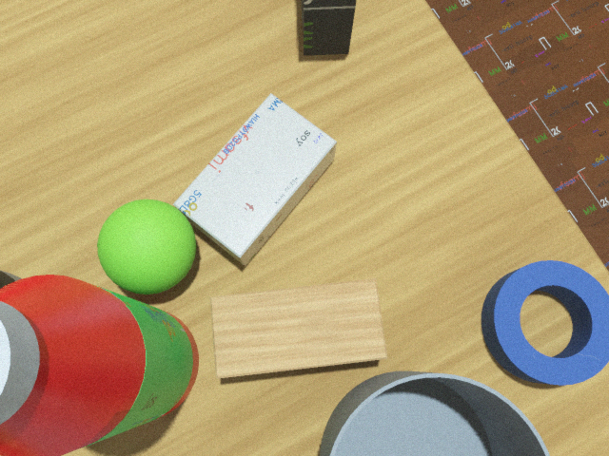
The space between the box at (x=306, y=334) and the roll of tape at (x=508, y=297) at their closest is 2.0 in.
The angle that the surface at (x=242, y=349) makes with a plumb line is 90 deg.
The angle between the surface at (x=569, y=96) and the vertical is 90 deg.
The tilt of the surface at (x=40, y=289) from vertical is 23 deg.
